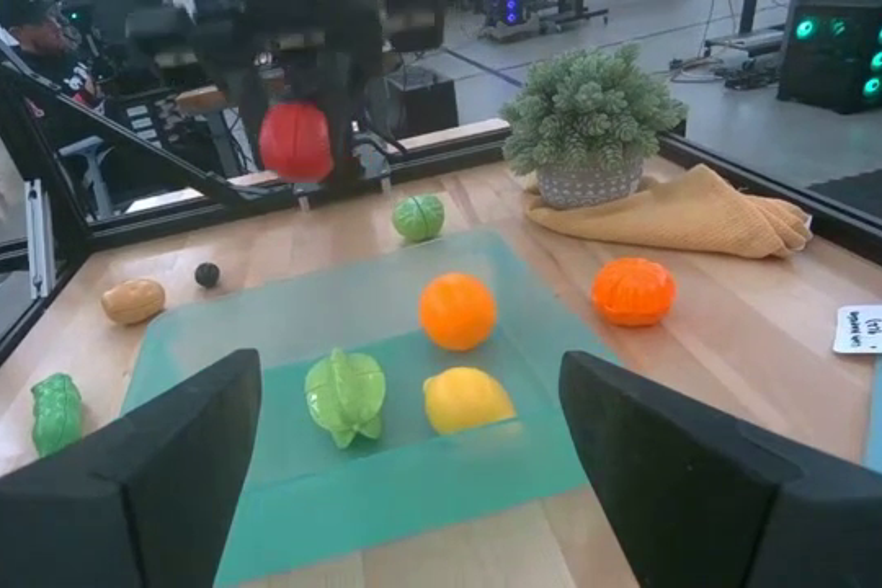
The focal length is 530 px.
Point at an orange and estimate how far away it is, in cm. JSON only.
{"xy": [459, 311], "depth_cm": 35.5}
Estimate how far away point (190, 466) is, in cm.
7.2
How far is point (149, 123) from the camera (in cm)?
190.2
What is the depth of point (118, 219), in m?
0.714
